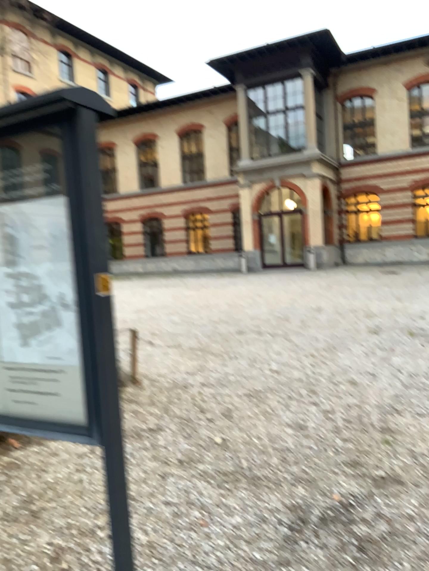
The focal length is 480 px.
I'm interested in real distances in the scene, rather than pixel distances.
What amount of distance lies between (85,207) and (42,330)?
489 mm

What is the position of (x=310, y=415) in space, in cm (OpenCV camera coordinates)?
(81, 113, 399)

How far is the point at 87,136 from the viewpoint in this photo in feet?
5.20

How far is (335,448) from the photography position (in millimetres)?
3367

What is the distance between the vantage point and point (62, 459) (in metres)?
3.37

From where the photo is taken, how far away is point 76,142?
156cm

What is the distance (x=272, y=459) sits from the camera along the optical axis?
3236 millimetres

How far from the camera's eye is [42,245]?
1680 millimetres

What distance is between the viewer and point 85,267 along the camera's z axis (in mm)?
1598

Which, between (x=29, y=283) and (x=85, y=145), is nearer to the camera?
(x=85, y=145)

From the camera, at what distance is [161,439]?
361 centimetres

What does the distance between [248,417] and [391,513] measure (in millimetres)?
1560

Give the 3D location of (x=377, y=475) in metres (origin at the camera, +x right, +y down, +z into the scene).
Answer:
(1.02, 1.22, 2.98)

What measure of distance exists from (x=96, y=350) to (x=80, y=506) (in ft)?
5.31

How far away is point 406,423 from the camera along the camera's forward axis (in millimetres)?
3732

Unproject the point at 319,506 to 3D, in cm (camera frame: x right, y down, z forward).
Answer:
(59, 127, 267)

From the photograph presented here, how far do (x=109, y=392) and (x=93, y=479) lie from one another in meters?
1.77

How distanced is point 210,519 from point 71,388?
4.44ft

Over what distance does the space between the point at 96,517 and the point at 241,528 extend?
80cm
